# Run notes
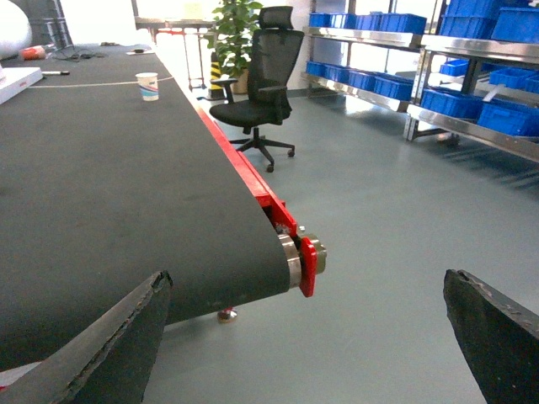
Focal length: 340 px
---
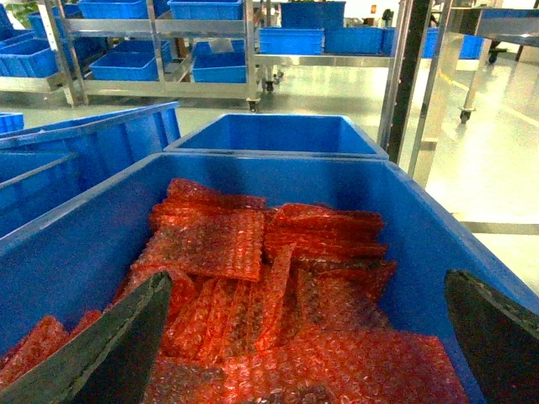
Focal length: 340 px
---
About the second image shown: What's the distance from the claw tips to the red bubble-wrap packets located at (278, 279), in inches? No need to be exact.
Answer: 9 inches
